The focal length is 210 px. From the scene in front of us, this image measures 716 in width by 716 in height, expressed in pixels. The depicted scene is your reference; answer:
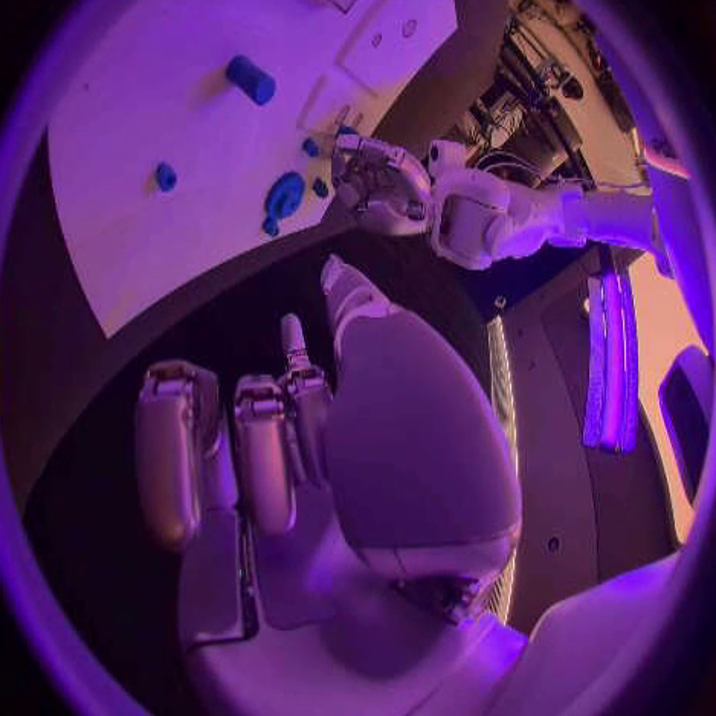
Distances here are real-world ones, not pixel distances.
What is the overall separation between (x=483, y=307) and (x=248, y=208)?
288.9 centimetres

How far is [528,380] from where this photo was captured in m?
1.59

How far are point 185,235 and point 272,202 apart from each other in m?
0.11

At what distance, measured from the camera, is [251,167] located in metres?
0.15

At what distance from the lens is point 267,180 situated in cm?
19.0

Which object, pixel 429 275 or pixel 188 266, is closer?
pixel 188 266

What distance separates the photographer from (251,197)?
0.621 feet

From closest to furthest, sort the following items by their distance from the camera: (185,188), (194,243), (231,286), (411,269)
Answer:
(185,188)
(194,243)
(231,286)
(411,269)

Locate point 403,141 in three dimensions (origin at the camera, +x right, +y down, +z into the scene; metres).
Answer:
(0.105, -0.385, 0.355)

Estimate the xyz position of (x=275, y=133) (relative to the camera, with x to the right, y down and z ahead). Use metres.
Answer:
(-0.079, -0.175, 0.145)

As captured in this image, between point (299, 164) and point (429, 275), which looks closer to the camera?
point (299, 164)

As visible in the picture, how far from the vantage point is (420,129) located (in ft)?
1.17

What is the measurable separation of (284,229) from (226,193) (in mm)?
156

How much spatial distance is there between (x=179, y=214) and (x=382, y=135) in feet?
1.10

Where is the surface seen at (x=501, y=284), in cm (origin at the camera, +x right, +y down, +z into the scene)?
(183.7, -74.1, 220.3)

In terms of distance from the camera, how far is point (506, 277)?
2138mm

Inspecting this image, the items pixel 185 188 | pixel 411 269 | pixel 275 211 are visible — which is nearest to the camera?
pixel 185 188

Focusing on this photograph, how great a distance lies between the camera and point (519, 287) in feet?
6.98

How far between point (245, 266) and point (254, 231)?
8.2 centimetres

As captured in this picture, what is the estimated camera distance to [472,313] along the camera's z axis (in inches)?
86.87

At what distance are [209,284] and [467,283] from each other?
2.72 metres

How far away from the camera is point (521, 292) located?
2147mm

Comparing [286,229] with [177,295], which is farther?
[286,229]
